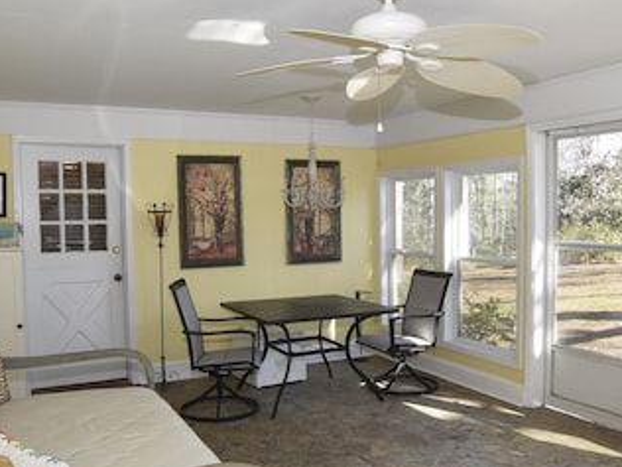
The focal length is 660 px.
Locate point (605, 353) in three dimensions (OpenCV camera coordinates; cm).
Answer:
(209, 85, 455)

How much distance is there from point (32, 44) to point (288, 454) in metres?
2.80

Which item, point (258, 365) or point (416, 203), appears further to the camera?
point (416, 203)

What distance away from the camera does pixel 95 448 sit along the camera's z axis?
114 inches

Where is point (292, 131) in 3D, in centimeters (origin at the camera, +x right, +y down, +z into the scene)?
(-17, -100, 655)

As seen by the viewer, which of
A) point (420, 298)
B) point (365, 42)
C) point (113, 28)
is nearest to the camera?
point (365, 42)

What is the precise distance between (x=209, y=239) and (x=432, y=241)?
6.91 ft

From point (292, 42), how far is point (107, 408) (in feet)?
7.16

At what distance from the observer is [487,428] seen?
178 inches

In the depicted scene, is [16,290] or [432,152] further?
[432,152]

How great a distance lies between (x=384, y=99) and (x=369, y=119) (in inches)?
40.6

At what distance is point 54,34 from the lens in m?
3.52

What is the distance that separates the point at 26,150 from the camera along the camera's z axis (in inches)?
227

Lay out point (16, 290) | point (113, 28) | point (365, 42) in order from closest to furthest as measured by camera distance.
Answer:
point (365, 42) → point (113, 28) → point (16, 290)

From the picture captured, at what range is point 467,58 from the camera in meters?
2.55

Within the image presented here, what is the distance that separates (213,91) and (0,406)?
106 inches

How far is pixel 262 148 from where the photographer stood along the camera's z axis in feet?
21.2

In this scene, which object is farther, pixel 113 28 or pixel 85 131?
pixel 85 131

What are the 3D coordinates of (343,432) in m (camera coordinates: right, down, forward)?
(0.23, 1.37, 4.50)

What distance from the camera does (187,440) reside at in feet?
9.76

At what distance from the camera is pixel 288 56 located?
155 inches

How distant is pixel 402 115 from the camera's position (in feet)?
20.9

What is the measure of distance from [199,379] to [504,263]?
2.93 metres
